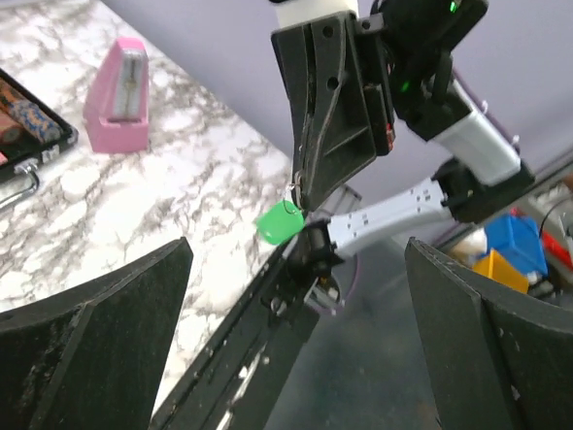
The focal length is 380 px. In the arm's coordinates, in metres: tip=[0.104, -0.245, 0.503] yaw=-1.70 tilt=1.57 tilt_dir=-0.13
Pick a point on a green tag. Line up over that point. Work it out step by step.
Green tag: at (282, 223)
Spot straight below the gripper: below the image
Gap right in the image ≈ 0.019 m
Gap up in the image ≈ 0.055 m
Image right, in the arm's axes = (cos(yaw), sin(yaw)) = (cos(-1.70), sin(-1.70)) = (-0.129, -0.992)
Image up, in the arm's axes = (-sin(yaw), cos(yaw)) = (0.992, -0.129)
Move = gap right · image right + gap up · image up = 0.019 · (-0.129, -0.992) + 0.055 · (0.992, -0.129) = (0.052, -0.026) m
New position = tip + move = (0.104, -0.245) + (0.052, -0.026) = (0.156, -0.271) m
Length of the move = √(0.052² + (-0.026)²) = 0.058 m
Lined up to begin with (within 0.02 m)? 0.058 ≥ 0.02, so no
